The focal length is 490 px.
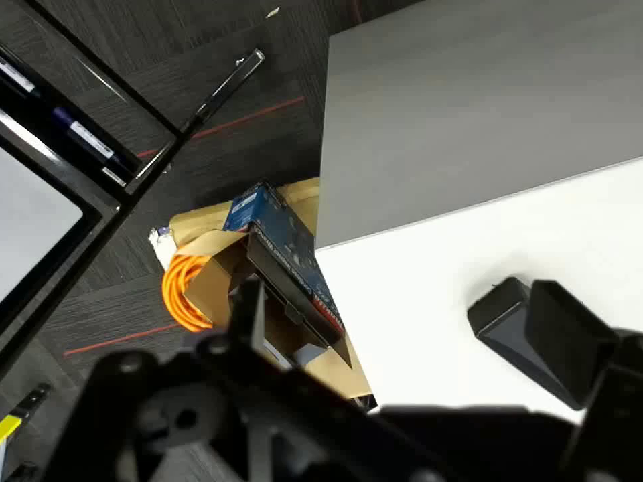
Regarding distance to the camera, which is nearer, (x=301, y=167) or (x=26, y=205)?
(x=26, y=205)

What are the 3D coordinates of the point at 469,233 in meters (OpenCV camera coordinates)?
(0.105, -0.005, 0.353)

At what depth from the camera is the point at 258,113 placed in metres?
1.311

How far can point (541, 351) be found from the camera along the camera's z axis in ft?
0.501

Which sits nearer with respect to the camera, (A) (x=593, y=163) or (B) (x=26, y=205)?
(A) (x=593, y=163)

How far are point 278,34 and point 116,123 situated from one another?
1.663 feet

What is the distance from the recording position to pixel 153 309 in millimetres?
1627

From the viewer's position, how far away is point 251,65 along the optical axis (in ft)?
3.932

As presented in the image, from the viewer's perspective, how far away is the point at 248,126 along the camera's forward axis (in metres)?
1.329

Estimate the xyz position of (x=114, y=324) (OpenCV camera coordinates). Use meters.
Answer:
(-0.709, 0.286, 1.656)

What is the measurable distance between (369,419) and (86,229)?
0.732m

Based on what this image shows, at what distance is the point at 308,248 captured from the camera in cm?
127.9

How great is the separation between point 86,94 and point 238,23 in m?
0.461

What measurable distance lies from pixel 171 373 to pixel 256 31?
124.2 centimetres

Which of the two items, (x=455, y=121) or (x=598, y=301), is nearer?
(x=598, y=301)

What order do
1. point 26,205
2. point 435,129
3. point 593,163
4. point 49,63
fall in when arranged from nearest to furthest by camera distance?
point 593,163 < point 435,129 < point 26,205 < point 49,63

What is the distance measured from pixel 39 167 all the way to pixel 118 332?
1.094 m

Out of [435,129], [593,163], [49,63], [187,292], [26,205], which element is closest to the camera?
[593,163]

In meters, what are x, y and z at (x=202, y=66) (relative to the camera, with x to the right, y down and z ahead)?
(-0.308, -0.450, 1.258)

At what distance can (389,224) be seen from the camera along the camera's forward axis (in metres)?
0.357

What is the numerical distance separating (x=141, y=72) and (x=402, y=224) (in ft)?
3.738

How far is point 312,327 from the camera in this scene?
3.417ft

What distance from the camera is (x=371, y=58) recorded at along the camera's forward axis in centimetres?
83.6
